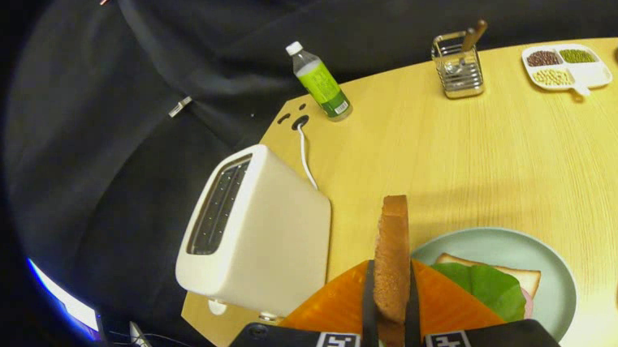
Q: Give a pixel on the white toaster, and its distance along the optical axis in mm.
A: <255, 234>, 257 millimeters
Q: What's the depth of the pale green plate in this frame (mm)? Number only.
A: 159
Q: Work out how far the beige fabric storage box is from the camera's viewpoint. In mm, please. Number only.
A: not visible
Q: distance camera the wooden table at <516, 154>
In mm, please. Number only.
A: 271
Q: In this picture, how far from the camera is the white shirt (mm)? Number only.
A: not in view
Q: What's the straight distance from the surface at <616, 192> over to the surface at <602, 231> (mm)? Number only.
A: 63
Q: the surface at <364, 249> further than 100 millimeters from cam
(yes/no)
A: yes
Q: Camera distance of the green-labelled bottle (mm)? Number only.
A: 526
